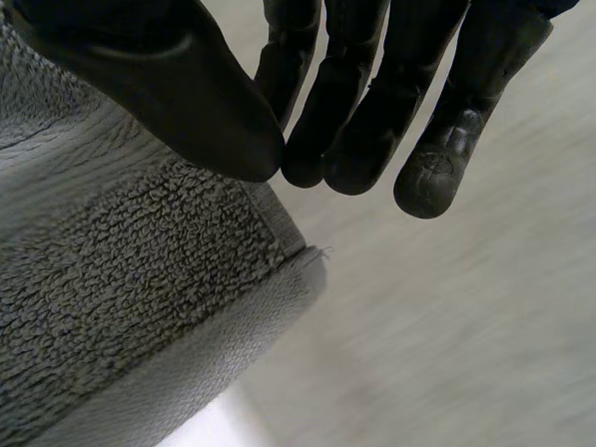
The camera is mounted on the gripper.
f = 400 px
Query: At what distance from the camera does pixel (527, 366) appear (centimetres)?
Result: It's about 45.8 centimetres away.
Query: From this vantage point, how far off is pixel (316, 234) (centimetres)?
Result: Estimated at 52.7 centimetres.
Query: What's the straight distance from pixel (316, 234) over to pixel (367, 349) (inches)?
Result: Around 6.3 inches, point to point.
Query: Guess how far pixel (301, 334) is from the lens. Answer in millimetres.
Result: About 523 millimetres from the camera.
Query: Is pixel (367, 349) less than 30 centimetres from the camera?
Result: no
